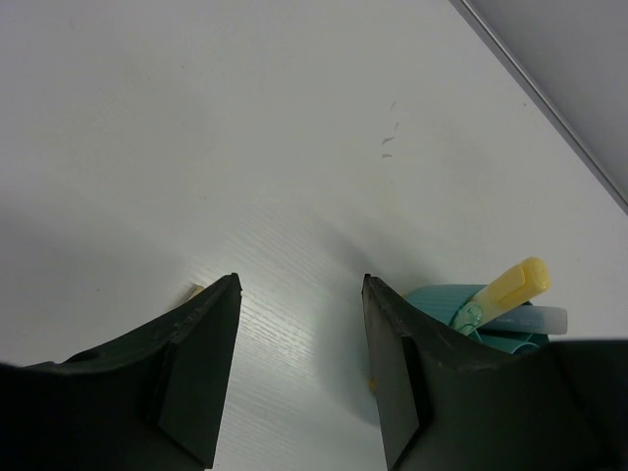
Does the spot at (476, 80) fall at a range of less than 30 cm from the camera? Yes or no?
no

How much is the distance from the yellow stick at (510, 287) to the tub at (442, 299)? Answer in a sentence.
I'd say 7.0 cm.

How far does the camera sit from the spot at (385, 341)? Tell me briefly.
Looks like 10.7 cm.

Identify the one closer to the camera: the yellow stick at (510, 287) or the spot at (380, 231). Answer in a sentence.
The yellow stick at (510, 287) is the nearer one.

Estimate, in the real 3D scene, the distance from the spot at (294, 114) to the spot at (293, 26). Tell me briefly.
8.4 cm

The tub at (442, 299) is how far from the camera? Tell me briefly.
31.4 cm.

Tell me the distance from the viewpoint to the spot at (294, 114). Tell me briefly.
Around 34.7 cm.

